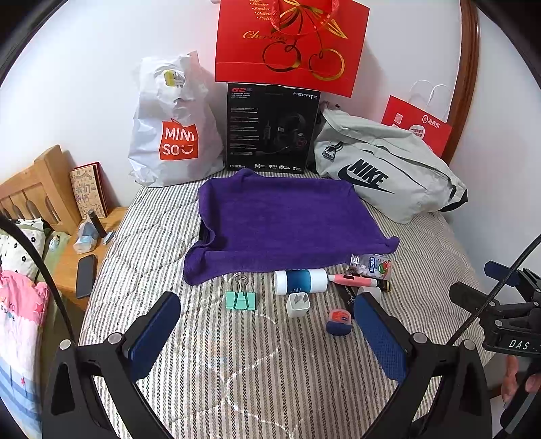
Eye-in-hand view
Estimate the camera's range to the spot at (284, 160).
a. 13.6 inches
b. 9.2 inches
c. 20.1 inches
c
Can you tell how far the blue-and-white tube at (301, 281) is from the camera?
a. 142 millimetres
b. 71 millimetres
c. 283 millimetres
c
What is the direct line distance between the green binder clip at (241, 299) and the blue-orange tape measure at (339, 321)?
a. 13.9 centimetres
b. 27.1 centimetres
a
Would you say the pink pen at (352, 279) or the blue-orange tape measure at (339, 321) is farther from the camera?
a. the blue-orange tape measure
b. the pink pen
b
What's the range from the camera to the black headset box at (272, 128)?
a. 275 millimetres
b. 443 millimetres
b
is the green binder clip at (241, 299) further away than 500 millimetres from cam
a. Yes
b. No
b
